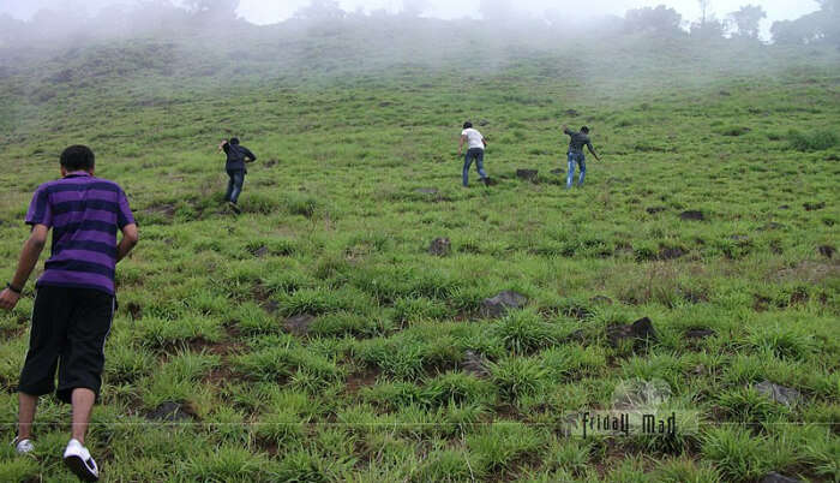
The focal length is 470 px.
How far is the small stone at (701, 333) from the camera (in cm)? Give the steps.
Edges: (685, 333), (714, 333)
True size: about 32.7 cm
Size in the image = 714 - 685 = 29 px
Distance from the camera = focal length * true size / size in the image = 470 * 32.7 / 29 = 530.0 cm
